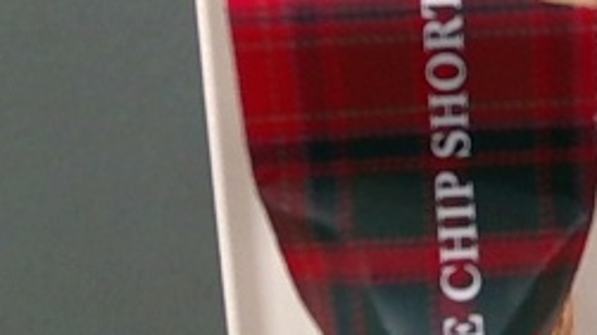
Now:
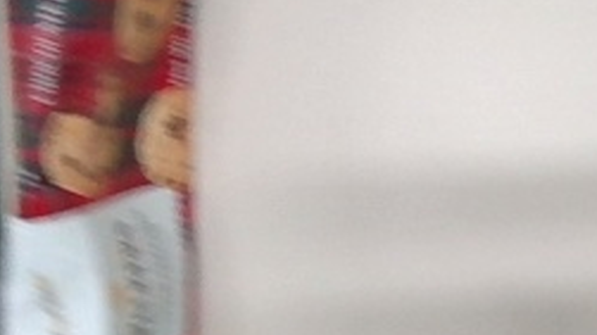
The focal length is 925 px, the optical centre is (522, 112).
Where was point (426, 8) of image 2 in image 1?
out of view
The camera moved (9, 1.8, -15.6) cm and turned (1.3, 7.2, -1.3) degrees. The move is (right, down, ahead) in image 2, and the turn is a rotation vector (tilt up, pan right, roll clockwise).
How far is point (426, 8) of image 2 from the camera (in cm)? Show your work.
Match in image 1: out of view, so can't triangulate
Estimated depth ≈ 42.2 cm
